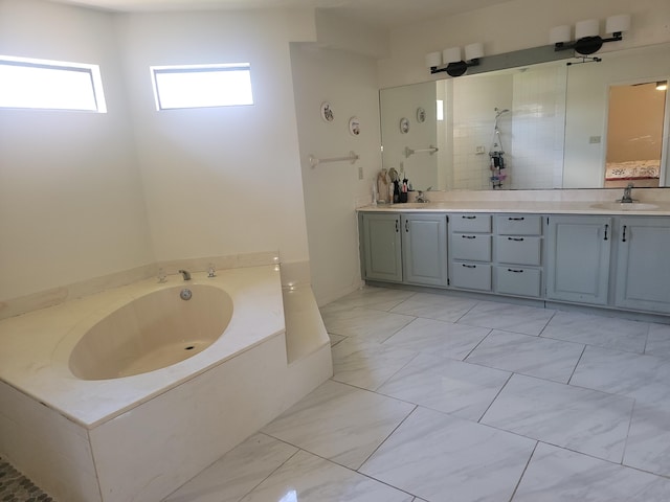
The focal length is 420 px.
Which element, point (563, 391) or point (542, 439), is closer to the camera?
point (542, 439)

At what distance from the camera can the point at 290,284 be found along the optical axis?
11.9 ft

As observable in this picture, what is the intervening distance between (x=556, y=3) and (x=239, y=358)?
11.9 feet

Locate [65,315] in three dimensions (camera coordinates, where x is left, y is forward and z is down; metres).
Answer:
(1.66, 2.61, 0.40)

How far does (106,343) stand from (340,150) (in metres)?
2.52

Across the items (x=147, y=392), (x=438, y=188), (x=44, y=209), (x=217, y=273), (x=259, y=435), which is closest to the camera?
(x=147, y=392)

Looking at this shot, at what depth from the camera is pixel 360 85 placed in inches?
164

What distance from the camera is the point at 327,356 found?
8.44 ft

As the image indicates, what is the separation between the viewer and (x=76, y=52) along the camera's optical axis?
288 cm

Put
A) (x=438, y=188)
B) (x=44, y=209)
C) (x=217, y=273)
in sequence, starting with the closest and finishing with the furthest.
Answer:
(x=44, y=209)
(x=217, y=273)
(x=438, y=188)

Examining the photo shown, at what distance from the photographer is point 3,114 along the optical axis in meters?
2.51

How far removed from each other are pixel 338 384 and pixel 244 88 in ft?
7.75

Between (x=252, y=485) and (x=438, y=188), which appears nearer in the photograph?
(x=252, y=485)

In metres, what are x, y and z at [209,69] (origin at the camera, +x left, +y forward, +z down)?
(0.97, 3.29, -1.41)

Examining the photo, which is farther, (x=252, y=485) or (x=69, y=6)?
(x=69, y=6)

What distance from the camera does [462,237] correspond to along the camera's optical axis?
146 inches

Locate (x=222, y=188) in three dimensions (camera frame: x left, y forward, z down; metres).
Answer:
(0.91, 3.41, -0.50)

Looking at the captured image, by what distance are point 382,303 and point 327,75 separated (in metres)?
2.10

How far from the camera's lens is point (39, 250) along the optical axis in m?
2.69

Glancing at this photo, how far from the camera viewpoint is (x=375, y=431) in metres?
2.06

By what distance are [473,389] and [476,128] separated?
2.60 meters

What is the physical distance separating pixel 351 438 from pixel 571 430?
103 cm

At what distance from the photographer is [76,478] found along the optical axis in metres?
1.64
